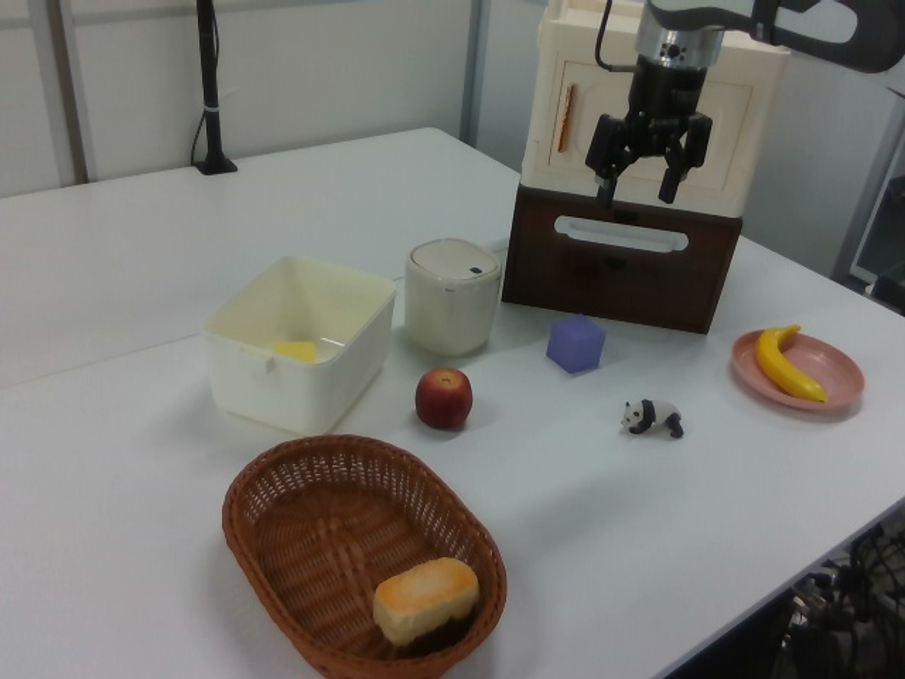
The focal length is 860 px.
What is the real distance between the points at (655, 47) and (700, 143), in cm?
14.8
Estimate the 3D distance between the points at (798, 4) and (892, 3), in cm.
7.0
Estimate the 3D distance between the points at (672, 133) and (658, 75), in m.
0.076
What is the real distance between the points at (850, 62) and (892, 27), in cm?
3.8
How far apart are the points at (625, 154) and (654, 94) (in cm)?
7.3
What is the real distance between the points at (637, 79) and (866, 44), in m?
0.314
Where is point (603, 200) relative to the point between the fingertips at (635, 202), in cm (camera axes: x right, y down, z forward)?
-4.4, 0.2, -3.4
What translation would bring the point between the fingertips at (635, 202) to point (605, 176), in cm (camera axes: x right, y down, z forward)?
-4.4, -2.2, -5.2
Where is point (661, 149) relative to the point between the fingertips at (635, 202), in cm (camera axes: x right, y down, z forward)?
1.9, -5.3, -4.3
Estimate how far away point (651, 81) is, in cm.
90.6
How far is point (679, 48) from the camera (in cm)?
87.3
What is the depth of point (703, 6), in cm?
72.8
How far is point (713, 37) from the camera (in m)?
0.873
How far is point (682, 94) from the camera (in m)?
0.905
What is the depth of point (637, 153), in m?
0.947
